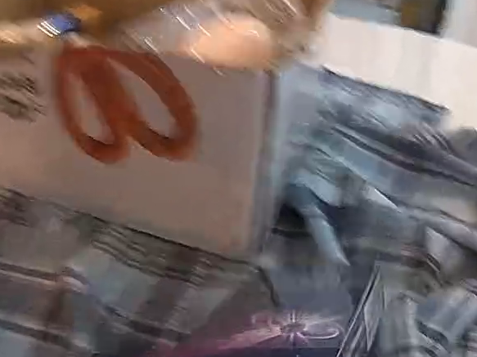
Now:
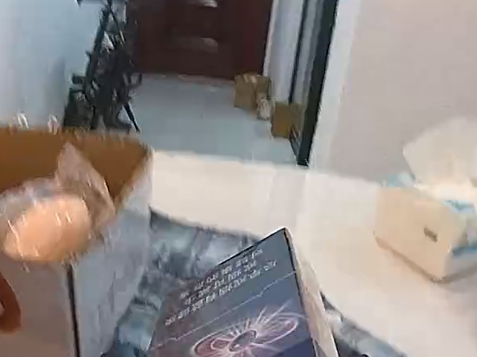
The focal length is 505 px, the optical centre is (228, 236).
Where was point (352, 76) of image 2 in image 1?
out of view
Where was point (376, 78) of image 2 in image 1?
out of view
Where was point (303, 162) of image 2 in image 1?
hidden
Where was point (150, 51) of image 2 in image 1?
out of view
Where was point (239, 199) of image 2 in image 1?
[398, 63]
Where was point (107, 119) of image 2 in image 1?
out of view
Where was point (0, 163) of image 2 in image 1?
out of view
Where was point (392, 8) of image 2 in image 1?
out of view
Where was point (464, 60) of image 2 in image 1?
out of view
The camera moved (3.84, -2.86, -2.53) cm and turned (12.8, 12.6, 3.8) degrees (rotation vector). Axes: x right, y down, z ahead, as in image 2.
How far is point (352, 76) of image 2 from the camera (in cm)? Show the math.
Same point in image 1: out of view, so can't triangulate
Depth by eye ≈ 151.9 cm
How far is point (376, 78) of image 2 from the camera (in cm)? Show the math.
Same point in image 1: out of view, so can't triangulate
Depth by eye ≈ 151.7 cm
